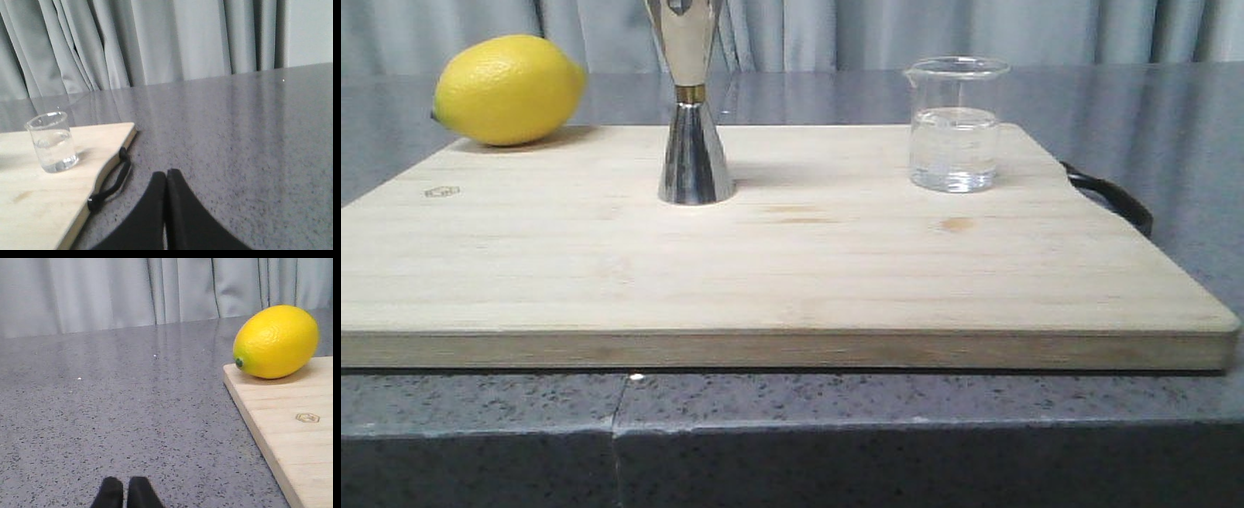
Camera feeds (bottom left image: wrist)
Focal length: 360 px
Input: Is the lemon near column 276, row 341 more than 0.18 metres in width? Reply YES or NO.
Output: NO
